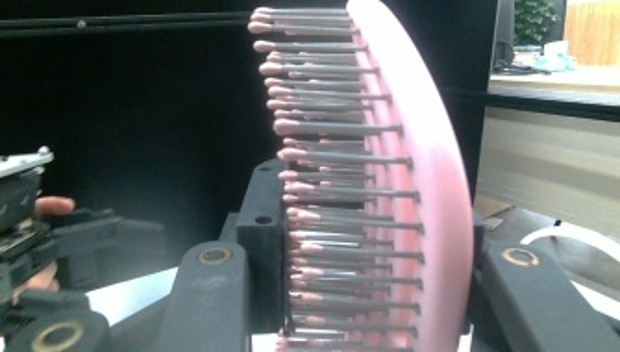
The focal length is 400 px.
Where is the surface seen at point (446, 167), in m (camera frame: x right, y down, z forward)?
(0.023, -0.001, 0.068)

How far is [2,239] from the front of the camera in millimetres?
273

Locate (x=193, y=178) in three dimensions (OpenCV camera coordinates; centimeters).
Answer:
(-38.1, 0.8, 131.1)

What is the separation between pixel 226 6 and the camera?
1241mm

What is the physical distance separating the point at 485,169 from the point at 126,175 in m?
1.39

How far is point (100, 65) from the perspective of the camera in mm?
1086

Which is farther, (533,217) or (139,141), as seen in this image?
(533,217)

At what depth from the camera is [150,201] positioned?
1.25m

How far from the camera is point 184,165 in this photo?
1285 mm

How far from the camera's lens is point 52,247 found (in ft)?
0.95

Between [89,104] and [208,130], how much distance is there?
350 millimetres

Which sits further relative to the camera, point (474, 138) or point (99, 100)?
point (474, 138)

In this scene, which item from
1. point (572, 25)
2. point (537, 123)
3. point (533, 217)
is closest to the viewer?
point (537, 123)

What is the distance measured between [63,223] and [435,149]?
32.9 centimetres

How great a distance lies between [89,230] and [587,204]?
1.54 m

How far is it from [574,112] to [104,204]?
130.0 cm

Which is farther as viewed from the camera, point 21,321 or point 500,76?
point 500,76

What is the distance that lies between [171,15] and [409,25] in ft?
2.63

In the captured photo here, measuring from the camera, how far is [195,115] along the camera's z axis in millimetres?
1266

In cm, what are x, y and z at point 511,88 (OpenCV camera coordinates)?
(66.3, -28.9, 131.4)

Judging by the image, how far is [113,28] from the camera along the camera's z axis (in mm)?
1081

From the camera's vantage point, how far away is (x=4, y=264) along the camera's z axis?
0.26 m

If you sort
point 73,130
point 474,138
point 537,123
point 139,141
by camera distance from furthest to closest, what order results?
point 537,123 > point 474,138 > point 139,141 > point 73,130
